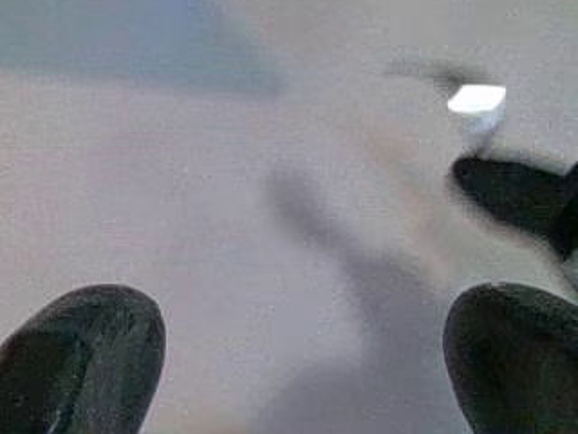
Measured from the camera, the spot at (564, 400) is 3.0 inches away.
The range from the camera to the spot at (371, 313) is 10.5 inches.
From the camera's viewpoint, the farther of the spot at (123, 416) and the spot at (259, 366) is the spot at (259, 366).
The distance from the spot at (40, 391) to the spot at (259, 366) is 6.3 inches.
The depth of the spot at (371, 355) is 9.7 inches.
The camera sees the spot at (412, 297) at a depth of 11.2 inches.
